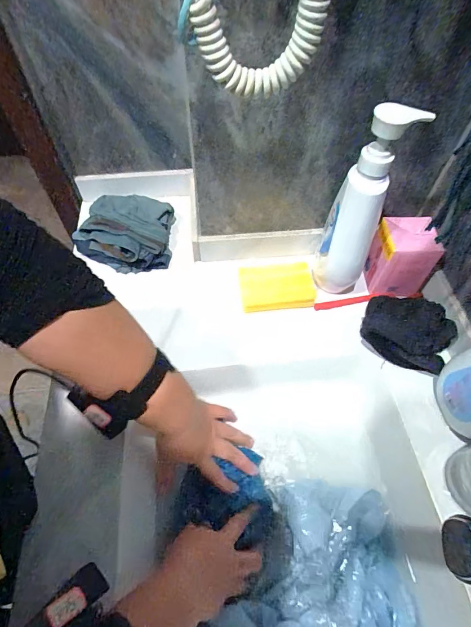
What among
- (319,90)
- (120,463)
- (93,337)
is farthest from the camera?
(120,463)

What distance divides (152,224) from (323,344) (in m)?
0.316

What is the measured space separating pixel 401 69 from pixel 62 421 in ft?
1.824

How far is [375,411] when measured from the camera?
1.593 feet

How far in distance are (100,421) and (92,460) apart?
2.75 inches

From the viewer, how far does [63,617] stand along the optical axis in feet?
0.962

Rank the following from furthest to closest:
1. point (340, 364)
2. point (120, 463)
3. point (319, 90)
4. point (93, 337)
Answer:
point (340, 364) > point (120, 463) > point (319, 90) > point (93, 337)

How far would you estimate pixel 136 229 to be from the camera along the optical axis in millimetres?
558

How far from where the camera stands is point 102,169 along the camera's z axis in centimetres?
62.3

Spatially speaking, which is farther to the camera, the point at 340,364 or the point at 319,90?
the point at 340,364

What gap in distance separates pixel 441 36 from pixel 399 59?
41 mm

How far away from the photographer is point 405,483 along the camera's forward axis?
17.83 inches

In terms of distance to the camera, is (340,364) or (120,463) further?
(340,364)

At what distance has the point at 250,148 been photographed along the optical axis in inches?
17.81

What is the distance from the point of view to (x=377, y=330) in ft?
1.635

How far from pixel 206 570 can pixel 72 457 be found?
19.4 cm

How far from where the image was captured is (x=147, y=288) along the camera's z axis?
1.819 feet

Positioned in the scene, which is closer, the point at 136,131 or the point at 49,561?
the point at 49,561

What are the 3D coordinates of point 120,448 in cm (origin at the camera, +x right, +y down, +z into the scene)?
(-14.0, 16.5, 44.3)

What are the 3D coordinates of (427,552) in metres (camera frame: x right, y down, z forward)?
(0.220, 0.274, 0.418)

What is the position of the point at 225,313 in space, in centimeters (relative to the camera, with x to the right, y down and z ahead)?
(-1.4, 0.0, 52.8)

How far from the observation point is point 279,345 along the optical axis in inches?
20.07

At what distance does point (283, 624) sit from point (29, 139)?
2.395ft
